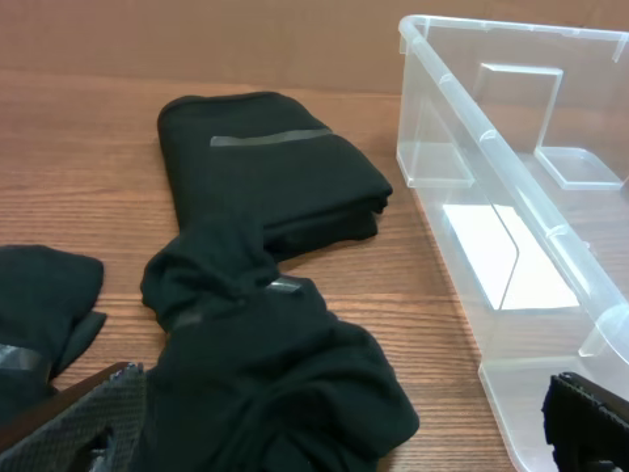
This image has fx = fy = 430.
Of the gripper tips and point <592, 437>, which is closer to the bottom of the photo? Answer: Point <592, 437>.
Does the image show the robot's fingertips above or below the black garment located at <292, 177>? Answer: Below.
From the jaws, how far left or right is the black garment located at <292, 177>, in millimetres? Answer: 44 mm left.
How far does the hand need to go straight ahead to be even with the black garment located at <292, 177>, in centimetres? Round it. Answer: 25 cm.
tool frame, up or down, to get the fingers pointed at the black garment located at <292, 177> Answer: Down.
